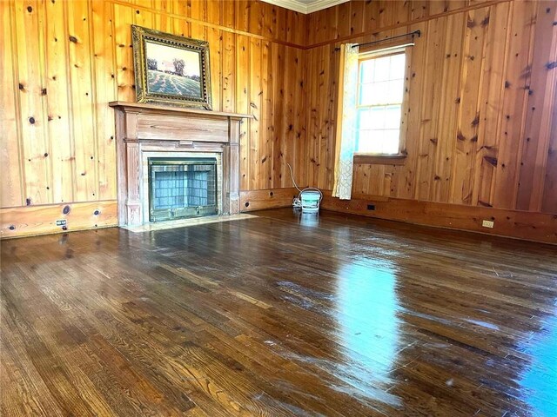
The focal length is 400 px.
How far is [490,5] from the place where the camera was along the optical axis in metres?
4.59

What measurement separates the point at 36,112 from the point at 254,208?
314 cm

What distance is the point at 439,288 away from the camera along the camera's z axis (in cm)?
277

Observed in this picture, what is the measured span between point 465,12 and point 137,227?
468cm

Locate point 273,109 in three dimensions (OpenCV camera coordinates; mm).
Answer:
(-77, -1594, 6375)

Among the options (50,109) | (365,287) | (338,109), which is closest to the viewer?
(365,287)

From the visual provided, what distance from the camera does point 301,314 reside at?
2295 millimetres

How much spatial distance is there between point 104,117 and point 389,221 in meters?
3.89

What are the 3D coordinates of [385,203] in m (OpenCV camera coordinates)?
(1.54, -0.07, 5.74)

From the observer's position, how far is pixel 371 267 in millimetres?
3262

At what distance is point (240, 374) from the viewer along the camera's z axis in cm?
166

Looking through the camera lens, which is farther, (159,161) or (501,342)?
(159,161)

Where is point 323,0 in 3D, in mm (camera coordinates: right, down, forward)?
(699, -3249, 6211)

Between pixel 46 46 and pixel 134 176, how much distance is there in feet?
5.25

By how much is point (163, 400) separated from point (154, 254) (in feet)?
7.06

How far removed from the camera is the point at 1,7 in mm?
3812

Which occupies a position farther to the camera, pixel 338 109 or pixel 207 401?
pixel 338 109

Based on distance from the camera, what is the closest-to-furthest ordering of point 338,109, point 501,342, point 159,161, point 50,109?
point 501,342, point 50,109, point 159,161, point 338,109

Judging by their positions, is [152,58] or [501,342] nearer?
[501,342]

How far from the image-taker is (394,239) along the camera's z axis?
14.3 ft

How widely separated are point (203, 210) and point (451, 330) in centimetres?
400

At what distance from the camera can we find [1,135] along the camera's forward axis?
391 cm

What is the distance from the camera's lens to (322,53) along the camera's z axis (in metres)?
6.43
